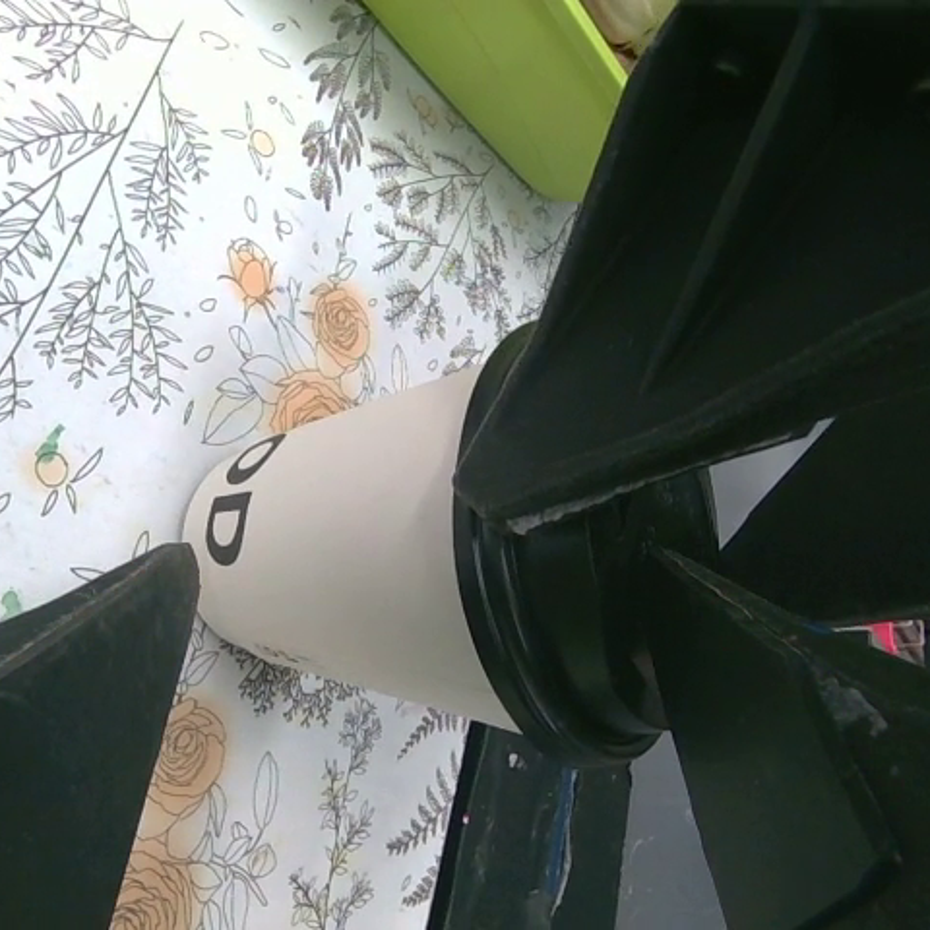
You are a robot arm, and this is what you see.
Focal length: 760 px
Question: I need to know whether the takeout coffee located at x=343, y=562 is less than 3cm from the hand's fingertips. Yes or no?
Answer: Yes.

